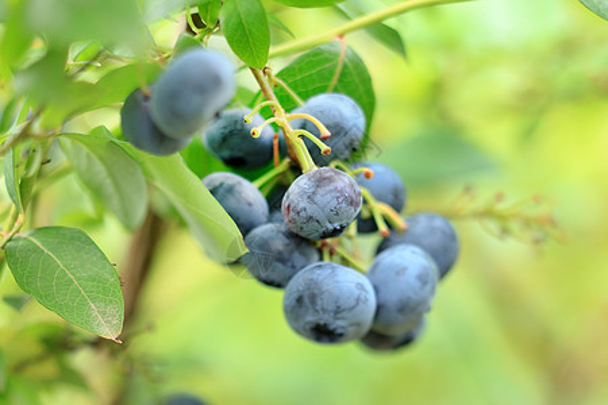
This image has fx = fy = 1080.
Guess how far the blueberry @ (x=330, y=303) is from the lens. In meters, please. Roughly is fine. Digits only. 0.19
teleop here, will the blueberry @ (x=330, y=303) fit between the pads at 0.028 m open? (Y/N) Y.
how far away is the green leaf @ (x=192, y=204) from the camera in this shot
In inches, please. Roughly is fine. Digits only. 7
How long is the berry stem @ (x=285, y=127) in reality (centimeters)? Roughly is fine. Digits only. 2
